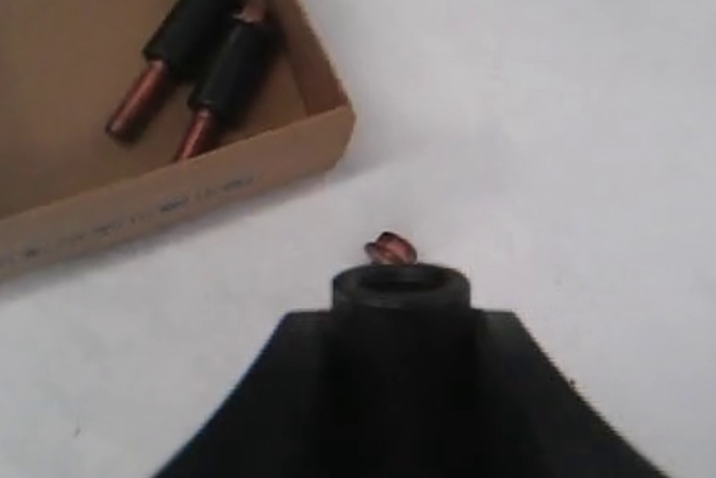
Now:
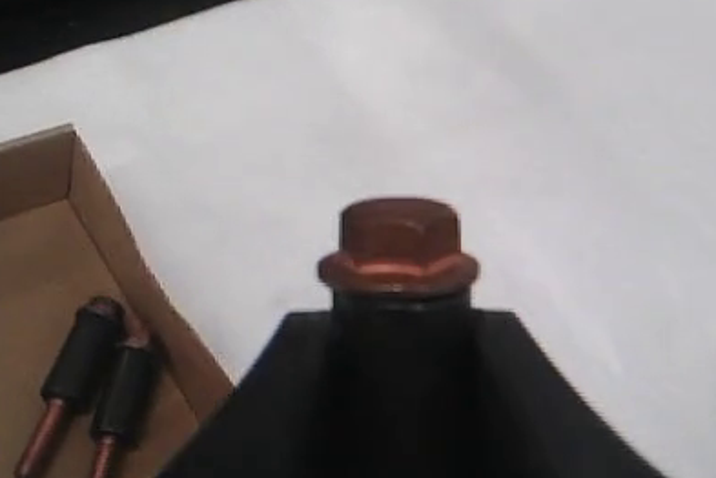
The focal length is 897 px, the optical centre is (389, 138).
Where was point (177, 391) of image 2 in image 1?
[291, 79]
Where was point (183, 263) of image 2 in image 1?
out of view
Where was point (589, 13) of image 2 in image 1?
out of view
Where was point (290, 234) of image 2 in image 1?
out of view
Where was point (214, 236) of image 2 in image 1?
out of view
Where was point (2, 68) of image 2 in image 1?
out of view
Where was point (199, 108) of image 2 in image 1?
out of view
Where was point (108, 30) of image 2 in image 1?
out of view
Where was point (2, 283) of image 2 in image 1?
out of view
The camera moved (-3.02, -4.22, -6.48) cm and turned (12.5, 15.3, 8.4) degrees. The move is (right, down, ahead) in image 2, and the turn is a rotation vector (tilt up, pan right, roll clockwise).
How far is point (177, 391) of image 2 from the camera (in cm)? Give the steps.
Same point in image 1: (291, 79)
Lens distortion: small
Without the rotation = (291, 79) rotated by (-12.5, -15.3, -8.4) degrees = (39, 314)
Disparity in x = 39 - 177 = -138 px
Pixels from centre = 39 - 389 = -350 px
Depth = (focal length * move right - pixels from centre * move ahead) / disparity = (897 * (-3.02) - (-350) * (-6.48)) / (-138) = (-2708.94 - 2268) / (-138) = -4976.94 / (-138) = 36.1 cm
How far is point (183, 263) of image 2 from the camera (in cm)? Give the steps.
Same point in image 1: out of view, so can't triangulate
Depth: about 39.2 cm
